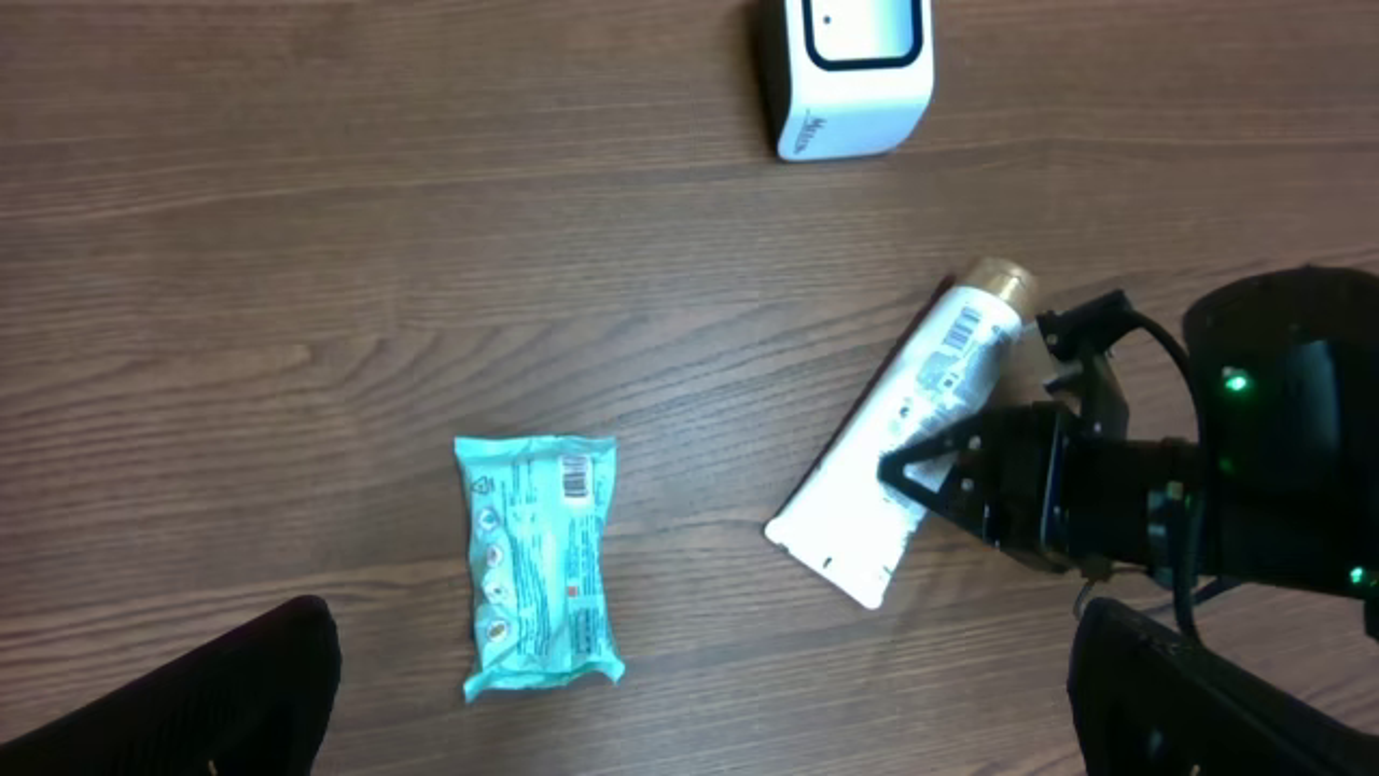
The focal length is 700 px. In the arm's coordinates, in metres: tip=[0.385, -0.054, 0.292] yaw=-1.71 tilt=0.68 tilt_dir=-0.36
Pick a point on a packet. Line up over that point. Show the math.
Packet: pixel (539, 477)
Spot straight below the gripper: (593, 563)
Gap right in the image: about -0.030 m
Gap up in the image: about 0.044 m
Image right, in the arm's axes = (cos(yaw), sin(yaw)) = (cos(-1.71), sin(-1.71)) = (-0.139, -0.990)
Image up, in the arm's axes = (-sin(yaw), cos(yaw)) = (0.990, -0.139)
Move = gap right * image right + gap up * image up = -0.030 * (-0.139, -0.990) + 0.044 * (0.990, -0.139) = (0.048, 0.024) m
New position = tip + move = (0.385, -0.054) + (0.048, 0.024) = (0.433, -0.030) m
Distance to move = sqrt(0.048^2 + 0.024^2) = 0.054 m
Lined up already (within 0.02 m)? 0.054 >= 0.02, so no
